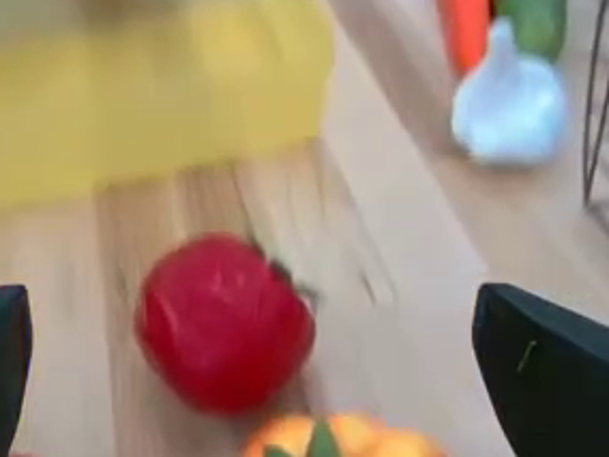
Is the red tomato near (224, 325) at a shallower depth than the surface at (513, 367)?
no
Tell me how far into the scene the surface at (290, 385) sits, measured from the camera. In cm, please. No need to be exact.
29 centimeters
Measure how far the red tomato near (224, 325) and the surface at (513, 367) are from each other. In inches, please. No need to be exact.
6 inches
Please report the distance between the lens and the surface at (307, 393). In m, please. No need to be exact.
0.29 meters
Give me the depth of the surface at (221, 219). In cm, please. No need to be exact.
35 centimeters
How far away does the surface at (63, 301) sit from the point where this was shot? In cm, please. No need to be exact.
31 centimeters
